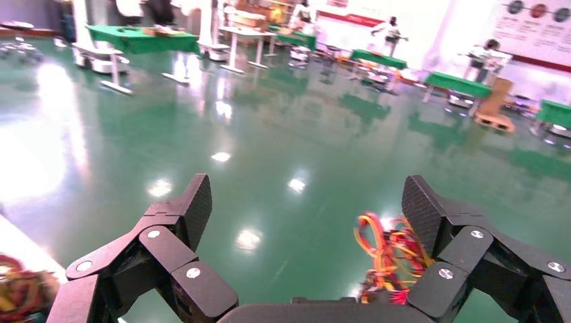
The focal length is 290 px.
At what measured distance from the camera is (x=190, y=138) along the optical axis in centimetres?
269.0

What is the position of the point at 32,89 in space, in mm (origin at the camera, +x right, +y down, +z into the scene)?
(-2666, -791, 3042)

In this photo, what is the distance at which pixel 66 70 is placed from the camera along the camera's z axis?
11.943ft

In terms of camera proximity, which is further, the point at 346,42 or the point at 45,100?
the point at 346,42

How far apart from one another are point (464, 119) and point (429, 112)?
59.4cm

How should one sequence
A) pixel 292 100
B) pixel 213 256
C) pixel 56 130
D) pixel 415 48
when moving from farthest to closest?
pixel 415 48 > pixel 292 100 > pixel 56 130 > pixel 213 256

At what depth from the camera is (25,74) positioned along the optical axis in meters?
3.345

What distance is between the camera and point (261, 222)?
192.0 centimetres

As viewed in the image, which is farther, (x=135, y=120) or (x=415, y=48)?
(x=415, y=48)

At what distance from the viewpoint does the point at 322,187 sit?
93.13 inches

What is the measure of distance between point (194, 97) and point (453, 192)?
2.972 meters

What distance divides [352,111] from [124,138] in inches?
108.42

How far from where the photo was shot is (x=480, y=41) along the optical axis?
5075 mm

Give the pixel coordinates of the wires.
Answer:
[394, 249]

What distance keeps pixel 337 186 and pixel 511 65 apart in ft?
15.962

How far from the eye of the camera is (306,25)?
5.567 meters

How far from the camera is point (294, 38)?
5.572m

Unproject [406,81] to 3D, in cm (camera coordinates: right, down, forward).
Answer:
(233.5, -164.4, 574.4)
